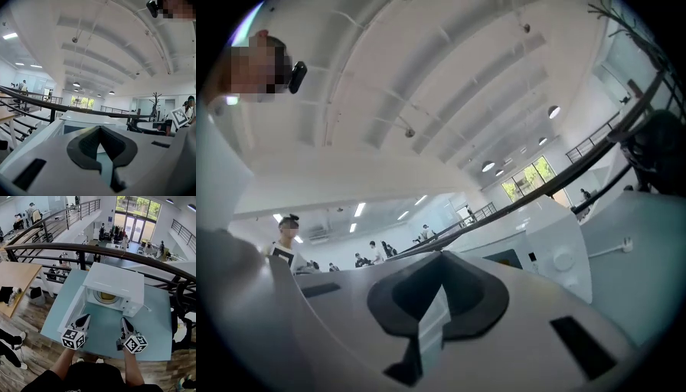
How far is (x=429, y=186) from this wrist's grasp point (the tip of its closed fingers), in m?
3.674

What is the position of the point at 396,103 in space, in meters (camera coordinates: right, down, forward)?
(-1.014, -2.025, 2.019)

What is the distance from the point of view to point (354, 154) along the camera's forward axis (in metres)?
2.352

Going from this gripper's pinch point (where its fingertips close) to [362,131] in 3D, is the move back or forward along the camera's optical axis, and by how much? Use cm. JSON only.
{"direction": "forward", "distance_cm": 204.8}

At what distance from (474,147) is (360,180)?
4355mm

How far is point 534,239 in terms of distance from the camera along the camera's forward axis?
15.8cm

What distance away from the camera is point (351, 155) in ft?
7.554

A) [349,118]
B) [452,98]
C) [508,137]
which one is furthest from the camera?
[508,137]

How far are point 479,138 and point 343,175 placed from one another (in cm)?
464.9

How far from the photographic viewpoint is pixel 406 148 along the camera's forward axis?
137.56 inches

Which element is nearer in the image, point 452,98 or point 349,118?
point 349,118

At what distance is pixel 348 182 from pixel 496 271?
2937 mm

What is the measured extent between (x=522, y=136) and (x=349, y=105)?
6.263 metres

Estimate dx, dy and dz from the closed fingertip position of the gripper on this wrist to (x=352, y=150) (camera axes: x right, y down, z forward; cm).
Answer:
(-223.9, -120.5, 223.3)

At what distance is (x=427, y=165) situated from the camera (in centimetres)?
408.6

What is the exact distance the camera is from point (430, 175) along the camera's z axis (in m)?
4.013

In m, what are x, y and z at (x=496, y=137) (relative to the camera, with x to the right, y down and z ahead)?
(2.320, -2.563, 4.421)

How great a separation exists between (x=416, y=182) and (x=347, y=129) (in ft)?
7.434

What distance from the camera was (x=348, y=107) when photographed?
1492 millimetres

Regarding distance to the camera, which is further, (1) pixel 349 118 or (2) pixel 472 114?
(2) pixel 472 114

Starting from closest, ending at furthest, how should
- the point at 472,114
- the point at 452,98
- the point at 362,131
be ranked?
the point at 362,131 → the point at 452,98 → the point at 472,114

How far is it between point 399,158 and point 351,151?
138.2 centimetres

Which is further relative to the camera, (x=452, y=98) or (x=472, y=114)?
(x=472, y=114)

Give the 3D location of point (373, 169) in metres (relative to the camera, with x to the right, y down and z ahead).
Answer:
(-1.745, -0.680, 2.611)

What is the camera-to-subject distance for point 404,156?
11.388ft

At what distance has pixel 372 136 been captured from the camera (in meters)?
2.465

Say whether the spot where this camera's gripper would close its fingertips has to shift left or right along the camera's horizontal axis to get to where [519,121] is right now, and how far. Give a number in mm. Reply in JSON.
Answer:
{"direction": "right", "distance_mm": 3218}
